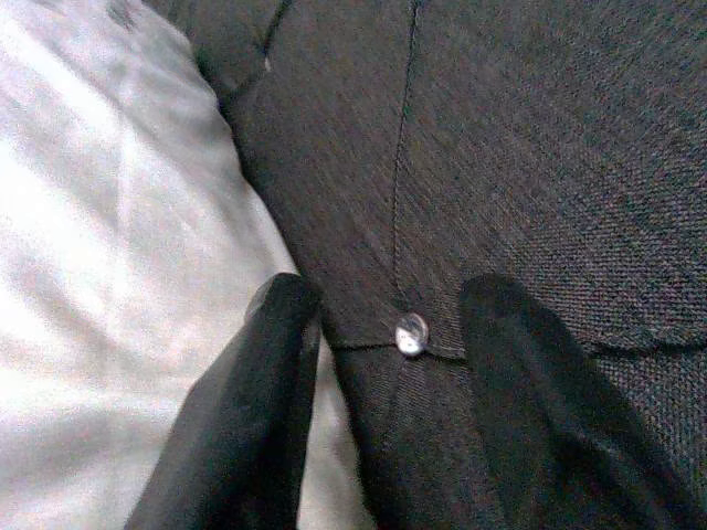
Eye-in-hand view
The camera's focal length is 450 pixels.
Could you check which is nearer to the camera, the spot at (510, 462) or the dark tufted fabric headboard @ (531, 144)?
Weighing the spot at (510, 462) against the dark tufted fabric headboard @ (531, 144) for camera distance, the nearer is the spot at (510, 462).
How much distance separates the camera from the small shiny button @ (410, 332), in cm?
From the lens, the small shiny button @ (410, 332) is about 18.1cm away.
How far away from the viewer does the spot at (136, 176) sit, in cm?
Relative to the camera, the spot at (136, 176) sits at a depth of 18.2cm.
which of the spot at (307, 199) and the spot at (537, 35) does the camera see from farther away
Measured from the camera, the farther of the spot at (307, 199) and the spot at (537, 35) is the spot at (307, 199).
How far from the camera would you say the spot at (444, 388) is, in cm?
The spot at (444, 388) appears at a camera distance of 16.6cm.
